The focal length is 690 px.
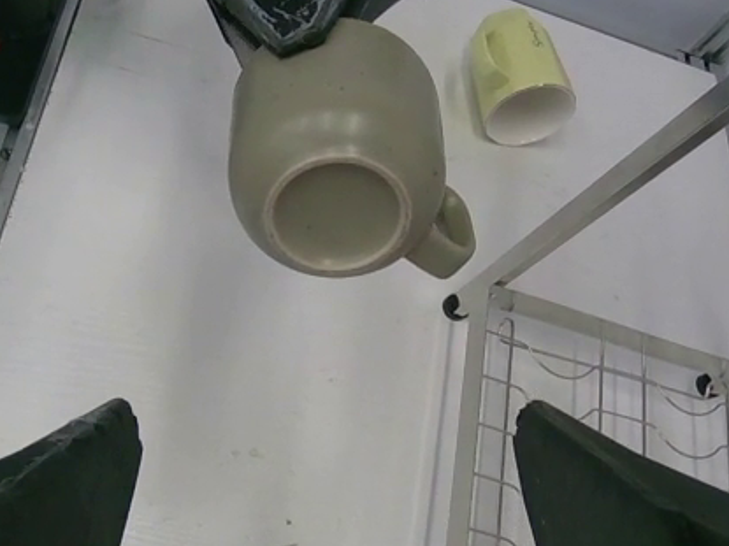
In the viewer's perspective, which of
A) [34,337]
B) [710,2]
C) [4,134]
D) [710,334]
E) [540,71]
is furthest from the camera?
[710,2]

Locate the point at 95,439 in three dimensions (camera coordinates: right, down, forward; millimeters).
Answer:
(-48, 30, 118)

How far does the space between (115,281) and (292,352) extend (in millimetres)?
140

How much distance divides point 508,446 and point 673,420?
174 mm

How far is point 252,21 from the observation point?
0.658ft

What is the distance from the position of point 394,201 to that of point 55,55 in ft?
1.58

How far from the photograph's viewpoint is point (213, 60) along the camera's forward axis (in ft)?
2.01

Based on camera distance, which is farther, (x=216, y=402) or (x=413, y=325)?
(x=413, y=325)

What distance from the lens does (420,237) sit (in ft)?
0.65

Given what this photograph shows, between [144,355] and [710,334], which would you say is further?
[710,334]

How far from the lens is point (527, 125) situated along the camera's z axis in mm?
680

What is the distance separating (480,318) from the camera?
50.8 cm

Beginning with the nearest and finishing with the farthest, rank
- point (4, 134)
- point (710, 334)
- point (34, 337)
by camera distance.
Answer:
point (34, 337), point (4, 134), point (710, 334)

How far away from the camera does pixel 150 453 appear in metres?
0.45

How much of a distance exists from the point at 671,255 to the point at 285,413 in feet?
1.44

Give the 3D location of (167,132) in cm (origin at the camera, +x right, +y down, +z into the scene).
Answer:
(-16.1, -11.4, 56.3)

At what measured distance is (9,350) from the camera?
0.44 m

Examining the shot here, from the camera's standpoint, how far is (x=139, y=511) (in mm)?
425

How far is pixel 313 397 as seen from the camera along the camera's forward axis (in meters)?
0.50

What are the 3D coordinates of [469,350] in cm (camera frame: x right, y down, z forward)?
(7.7, 5.8, 50.7)

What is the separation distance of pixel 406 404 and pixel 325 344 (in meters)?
0.08

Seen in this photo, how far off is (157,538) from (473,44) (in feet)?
1.72
